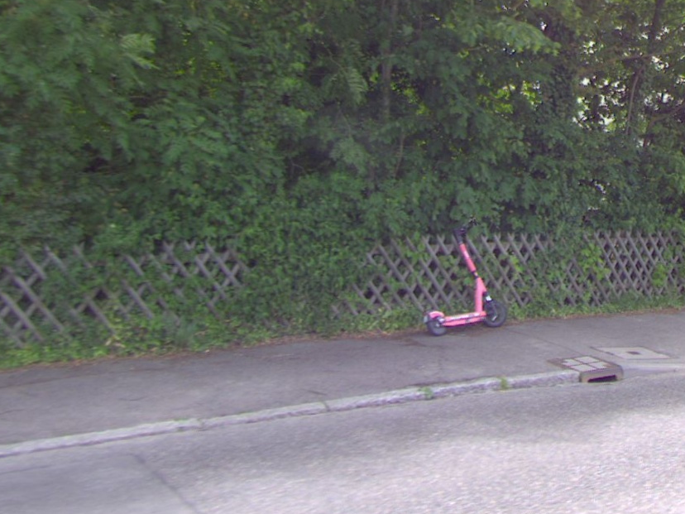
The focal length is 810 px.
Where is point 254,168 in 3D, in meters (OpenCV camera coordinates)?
(-0.90, -0.92, 9.03)

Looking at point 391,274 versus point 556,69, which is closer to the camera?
point 391,274

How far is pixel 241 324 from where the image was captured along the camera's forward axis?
28.8 feet

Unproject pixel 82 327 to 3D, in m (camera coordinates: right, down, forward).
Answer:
(-2.29, 0.58, 8.17)

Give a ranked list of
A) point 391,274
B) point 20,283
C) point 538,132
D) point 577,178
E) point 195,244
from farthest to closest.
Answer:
point 577,178
point 538,132
point 391,274
point 195,244
point 20,283

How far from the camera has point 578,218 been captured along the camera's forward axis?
1088 cm

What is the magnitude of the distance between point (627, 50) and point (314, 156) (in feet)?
14.8

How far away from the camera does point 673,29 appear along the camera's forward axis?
11.5 meters

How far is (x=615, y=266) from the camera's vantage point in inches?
421

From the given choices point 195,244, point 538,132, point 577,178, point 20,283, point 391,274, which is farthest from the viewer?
point 577,178

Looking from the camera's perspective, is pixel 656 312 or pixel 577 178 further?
pixel 577 178

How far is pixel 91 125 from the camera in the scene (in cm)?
835

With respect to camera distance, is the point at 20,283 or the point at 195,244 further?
the point at 195,244

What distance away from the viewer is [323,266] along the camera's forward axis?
9.02 m

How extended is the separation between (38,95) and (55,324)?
78.5 inches

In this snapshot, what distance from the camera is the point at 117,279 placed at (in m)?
8.28

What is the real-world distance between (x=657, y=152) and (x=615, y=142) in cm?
61

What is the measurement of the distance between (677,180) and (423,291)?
13.0 feet

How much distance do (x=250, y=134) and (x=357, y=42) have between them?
1.70 metres

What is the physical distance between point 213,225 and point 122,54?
1.83m

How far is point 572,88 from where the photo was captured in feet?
33.9

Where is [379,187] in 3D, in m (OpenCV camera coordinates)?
(0.44, -0.78, 9.70)

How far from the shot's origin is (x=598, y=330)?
9001mm
